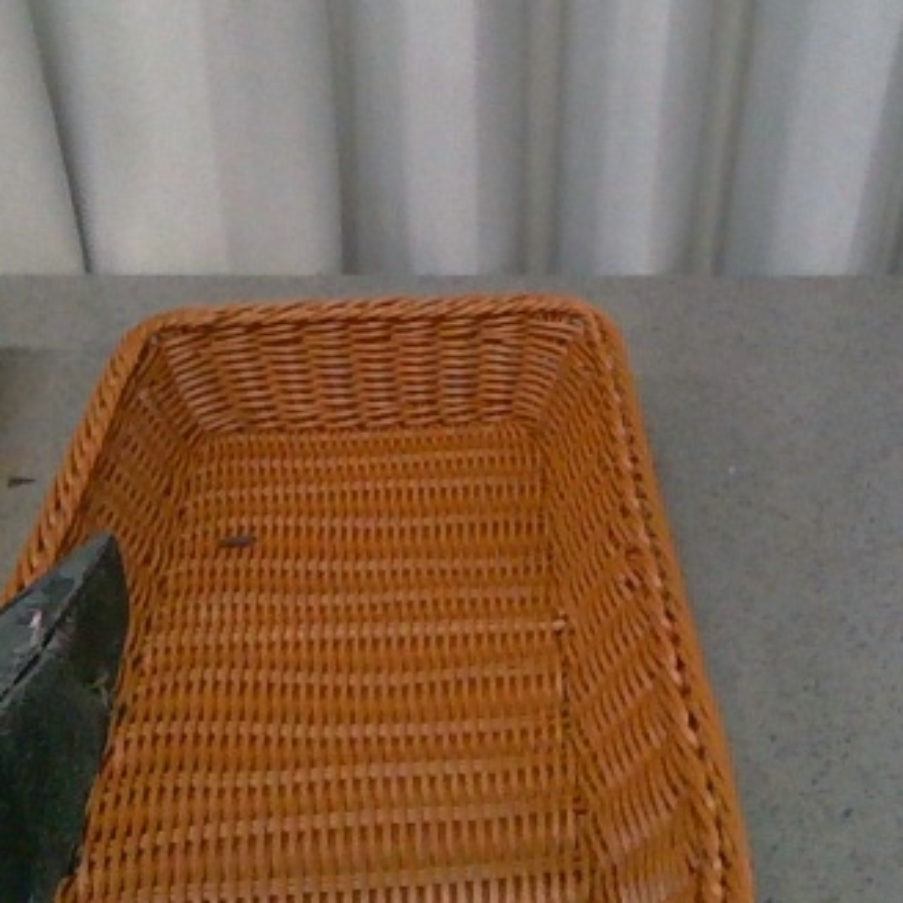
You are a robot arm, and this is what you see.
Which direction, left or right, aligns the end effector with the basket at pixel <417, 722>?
Going by the photo, left.
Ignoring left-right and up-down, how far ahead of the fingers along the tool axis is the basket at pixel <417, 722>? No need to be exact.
About 20cm.
